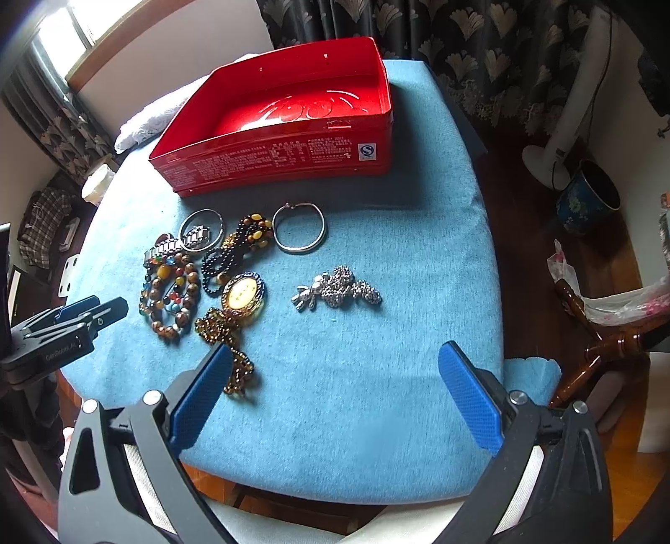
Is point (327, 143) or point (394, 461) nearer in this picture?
point (394, 461)

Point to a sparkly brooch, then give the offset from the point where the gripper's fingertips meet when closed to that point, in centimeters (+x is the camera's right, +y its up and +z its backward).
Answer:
(336, 288), offset (-0.1, 2.7, -5.2)

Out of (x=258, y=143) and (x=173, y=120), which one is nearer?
(x=258, y=143)

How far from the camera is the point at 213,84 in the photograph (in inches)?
11.03

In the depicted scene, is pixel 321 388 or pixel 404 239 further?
pixel 404 239

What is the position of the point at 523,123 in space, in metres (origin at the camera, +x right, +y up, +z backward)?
(0.804, 0.648, -0.736)

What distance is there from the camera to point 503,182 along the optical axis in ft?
2.624

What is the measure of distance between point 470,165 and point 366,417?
0.243m

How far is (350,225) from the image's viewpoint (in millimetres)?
206

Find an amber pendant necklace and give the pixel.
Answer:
[242,294]

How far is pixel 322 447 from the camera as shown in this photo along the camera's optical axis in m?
0.144

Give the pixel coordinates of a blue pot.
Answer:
[586,200]

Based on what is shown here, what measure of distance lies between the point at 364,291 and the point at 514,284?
0.720 m

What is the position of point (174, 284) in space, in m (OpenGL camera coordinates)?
(-0.153, -0.009, -0.209)

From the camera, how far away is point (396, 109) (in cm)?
25.5

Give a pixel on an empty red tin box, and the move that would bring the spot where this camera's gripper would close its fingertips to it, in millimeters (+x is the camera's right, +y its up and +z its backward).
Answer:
[293,126], offset (-34, 152, -45)

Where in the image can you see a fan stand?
(556, 137)

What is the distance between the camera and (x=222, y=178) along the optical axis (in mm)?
229

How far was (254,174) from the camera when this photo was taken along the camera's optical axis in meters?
0.225

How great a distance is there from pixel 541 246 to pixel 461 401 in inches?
35.58

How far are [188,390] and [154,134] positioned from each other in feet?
1.699

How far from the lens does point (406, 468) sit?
130mm
